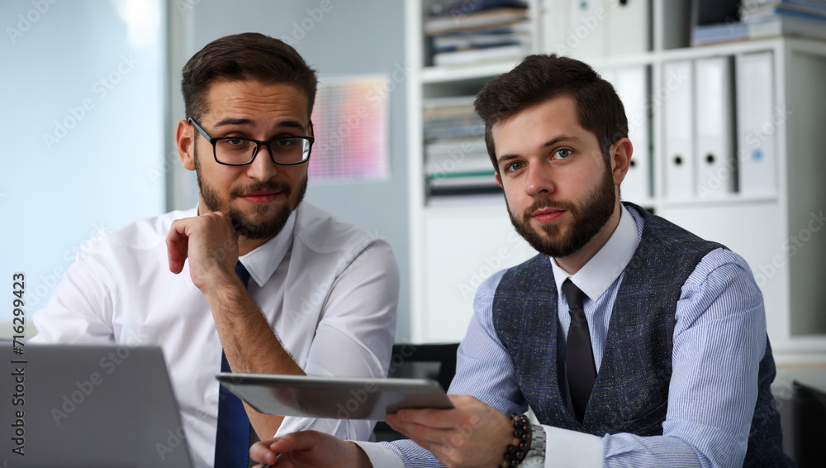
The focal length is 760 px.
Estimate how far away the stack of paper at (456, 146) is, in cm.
258.0
